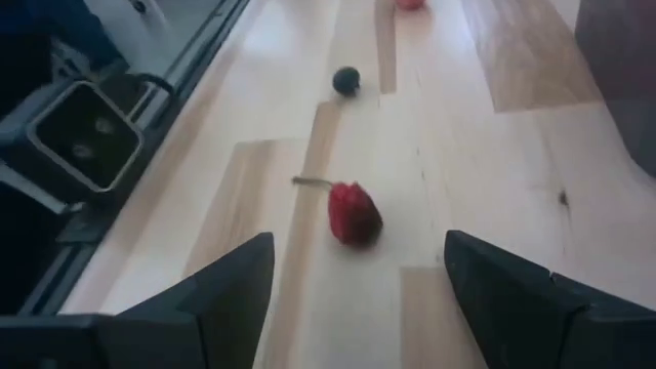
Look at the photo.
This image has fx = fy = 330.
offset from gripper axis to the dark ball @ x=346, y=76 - 1 mm to the left, 48 mm up.
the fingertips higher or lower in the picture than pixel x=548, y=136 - Lower.
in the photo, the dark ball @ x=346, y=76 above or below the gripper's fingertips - Above.
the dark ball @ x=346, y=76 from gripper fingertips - 102 mm.
